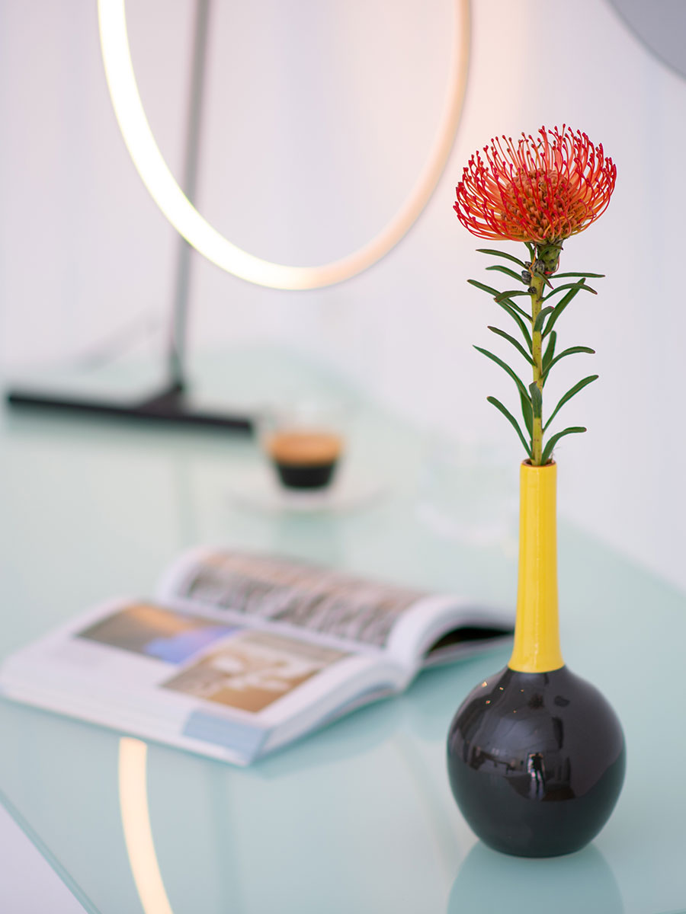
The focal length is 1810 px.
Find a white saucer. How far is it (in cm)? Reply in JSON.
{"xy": [302, 500], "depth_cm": 156.0}
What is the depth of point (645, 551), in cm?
143.3
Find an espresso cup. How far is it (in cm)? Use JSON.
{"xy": [303, 444], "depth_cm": 155.6}
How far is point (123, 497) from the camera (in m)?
1.584
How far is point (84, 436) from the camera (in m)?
1.776
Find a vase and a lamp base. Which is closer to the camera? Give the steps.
Vase: pixel (535, 717), depth: about 99.8 cm
Lamp base: pixel (133, 410), depth: about 180.3 cm
Depths: 99.8 < 180.3
Closer to the camera: vase
